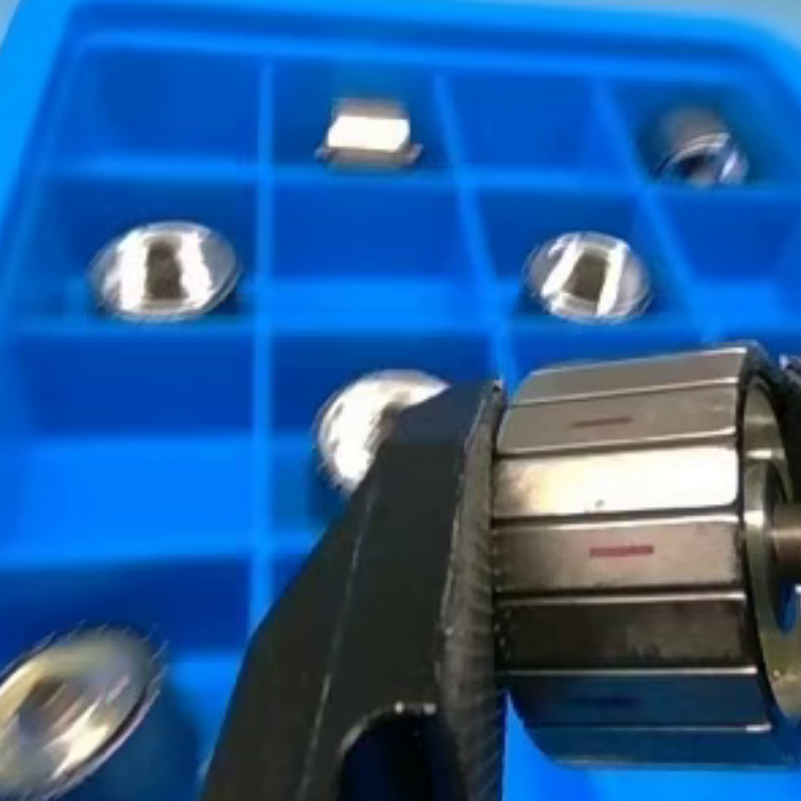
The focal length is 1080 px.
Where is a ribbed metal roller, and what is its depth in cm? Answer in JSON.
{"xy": [658, 549], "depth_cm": 8.0}
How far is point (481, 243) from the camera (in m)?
0.27
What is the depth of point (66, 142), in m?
0.25
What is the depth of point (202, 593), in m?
0.18
